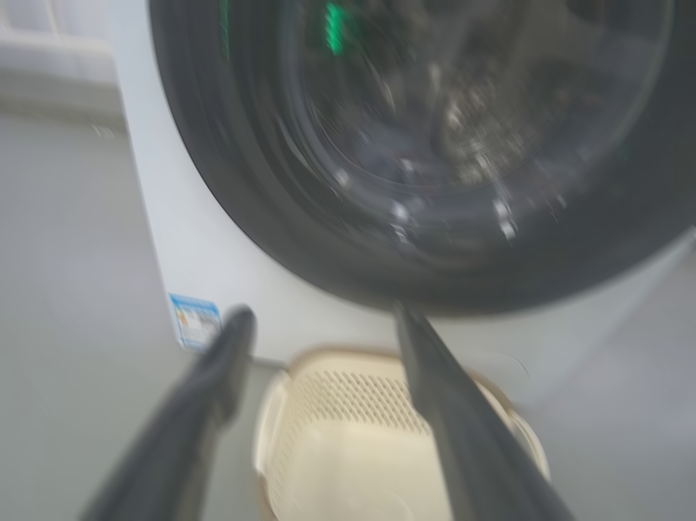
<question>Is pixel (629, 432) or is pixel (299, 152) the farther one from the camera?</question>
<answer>I think pixel (629, 432).</answer>
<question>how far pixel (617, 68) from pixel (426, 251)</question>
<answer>Looks like 20.4 cm.</answer>
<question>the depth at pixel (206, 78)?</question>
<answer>26.8 cm from the camera.</answer>
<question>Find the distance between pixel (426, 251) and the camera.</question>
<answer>Roughly 35.2 cm.</answer>
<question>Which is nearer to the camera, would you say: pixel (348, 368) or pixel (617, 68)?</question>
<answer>Pixel (617, 68) is the nearer one.</answer>
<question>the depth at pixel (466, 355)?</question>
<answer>Roughly 48.8 cm.</answer>
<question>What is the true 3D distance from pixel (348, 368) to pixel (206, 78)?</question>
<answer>Somewhere around 35.8 cm.</answer>
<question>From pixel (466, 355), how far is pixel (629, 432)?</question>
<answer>Around 32.3 cm.</answer>
